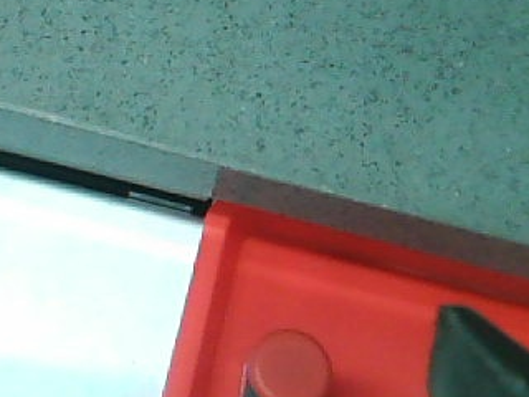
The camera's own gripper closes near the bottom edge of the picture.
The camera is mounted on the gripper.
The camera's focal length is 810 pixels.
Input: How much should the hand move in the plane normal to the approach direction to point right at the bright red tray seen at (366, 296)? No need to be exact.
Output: 4 inches right, 7 inches down.
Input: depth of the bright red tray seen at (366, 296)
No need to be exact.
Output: 19 inches.
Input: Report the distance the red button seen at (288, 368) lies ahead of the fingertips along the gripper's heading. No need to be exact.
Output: 8 inches.
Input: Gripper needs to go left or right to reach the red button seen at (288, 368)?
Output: Right.
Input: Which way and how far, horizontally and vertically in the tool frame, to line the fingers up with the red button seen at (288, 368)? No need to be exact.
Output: 2 inches right, 6 inches down.
